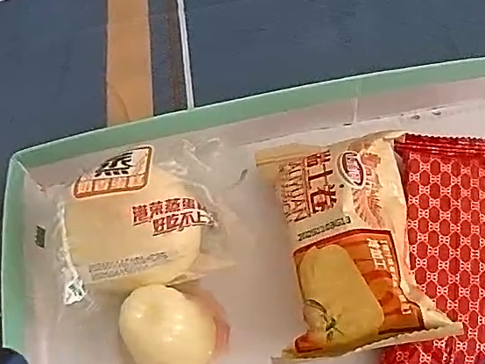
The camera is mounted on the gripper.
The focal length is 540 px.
how far away is the white packet located at <144, 214> from the camera in this shot
[A] 39.6 centimetres
[B] 18.8 centimetres
Answer: B
Judging from the image, how far is the red wafer bar located at <460, 226> from the white packet located at <144, 214>?
[A] 43.0 centimetres
[B] 13.2 centimetres
[C] 77.6 centimetres
[D] 23.9 centimetres
Answer: B
Please report the distance between the lens and the red wafer bar located at <460, 226>.
[A] 5.3 centimetres
[B] 22.0 centimetres
[C] 44.8 centimetres
[D] 10.8 centimetres
Answer: B
Quick check: width of the white packet located at <144, 214>?
[A] 1.8 centimetres
[B] 3.5 centimetres
[C] 6.7 centimetres
[D] 12.7 centimetres
Answer: C
